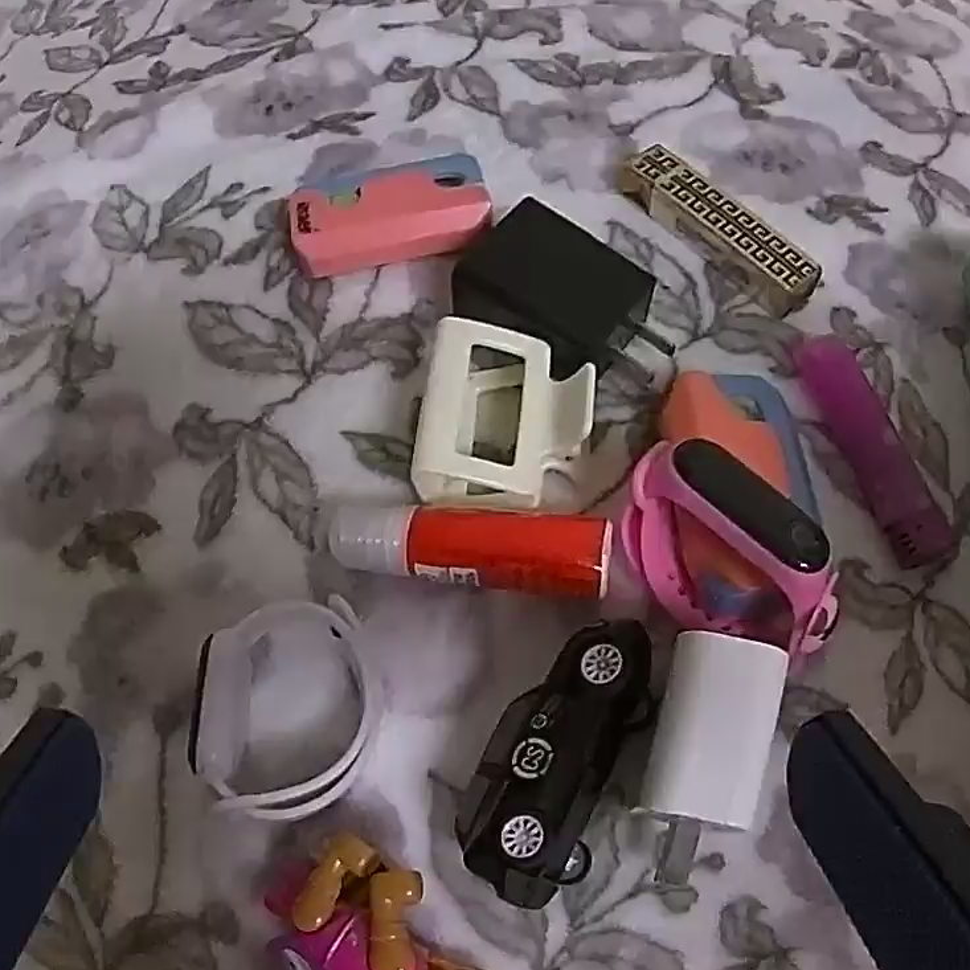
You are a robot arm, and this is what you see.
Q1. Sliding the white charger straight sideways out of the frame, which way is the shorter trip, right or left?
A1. Right

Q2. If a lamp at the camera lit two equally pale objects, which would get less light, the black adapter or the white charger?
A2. The black adapter

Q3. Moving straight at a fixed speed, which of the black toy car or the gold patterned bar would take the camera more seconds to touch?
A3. The gold patterned bar

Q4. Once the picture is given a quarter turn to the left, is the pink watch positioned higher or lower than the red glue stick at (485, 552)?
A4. Higher

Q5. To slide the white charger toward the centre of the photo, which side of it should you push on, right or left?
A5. Right

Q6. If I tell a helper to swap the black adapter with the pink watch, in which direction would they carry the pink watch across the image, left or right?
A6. Left

